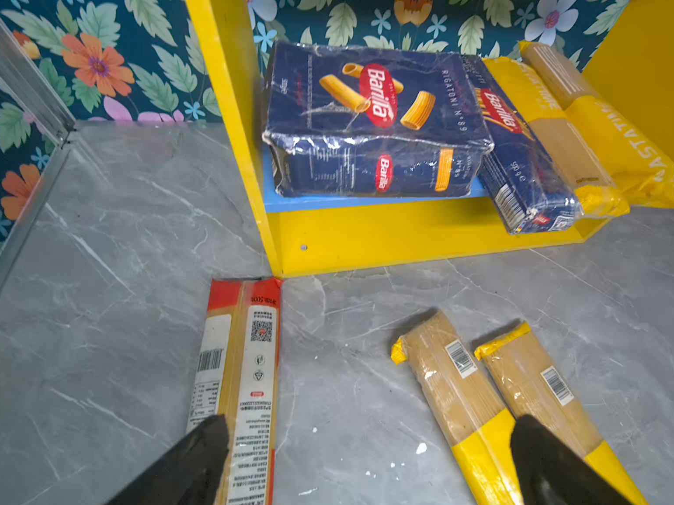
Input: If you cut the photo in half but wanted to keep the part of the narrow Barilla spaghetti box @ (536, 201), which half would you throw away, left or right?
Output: left
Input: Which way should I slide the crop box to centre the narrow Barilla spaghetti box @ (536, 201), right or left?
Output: right
